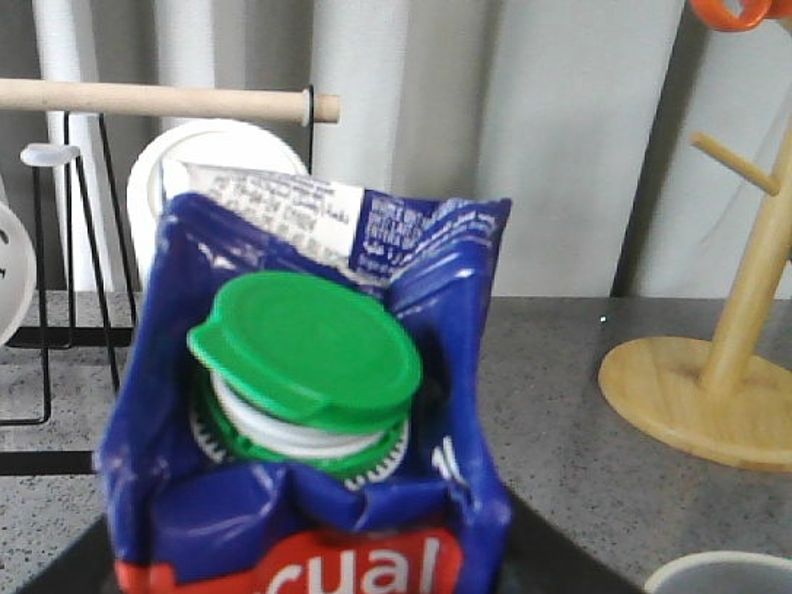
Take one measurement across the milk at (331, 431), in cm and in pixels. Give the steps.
Actual size ≈ 4.3 cm
Edges: (105, 431), (482, 431)
Apparent size = 482 - 105 = 377 px
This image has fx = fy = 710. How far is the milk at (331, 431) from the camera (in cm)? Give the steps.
Distance = focal length × actual size / apparent size = 710 × 4.3 / 377 = 8.1 cm
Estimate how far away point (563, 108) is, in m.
0.501
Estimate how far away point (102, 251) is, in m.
0.516
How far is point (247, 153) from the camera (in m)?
0.299
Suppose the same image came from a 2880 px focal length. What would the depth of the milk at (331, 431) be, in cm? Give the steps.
Distance = focal length × actual size / apparent size = 2880 × 4.3 / 377 = 32.8 cm
